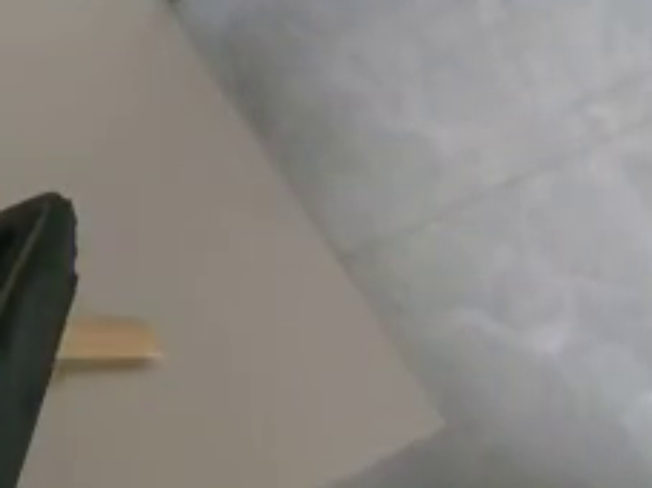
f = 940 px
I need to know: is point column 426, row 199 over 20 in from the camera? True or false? True.
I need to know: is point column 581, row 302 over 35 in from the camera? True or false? False.
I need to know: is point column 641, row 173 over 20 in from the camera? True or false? True.
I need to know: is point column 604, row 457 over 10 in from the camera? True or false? True.
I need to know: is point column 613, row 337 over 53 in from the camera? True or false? False.
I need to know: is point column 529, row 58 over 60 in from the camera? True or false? False.
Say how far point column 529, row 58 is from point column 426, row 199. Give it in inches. 5.4 in.
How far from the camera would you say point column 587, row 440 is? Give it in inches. 27.1 in.
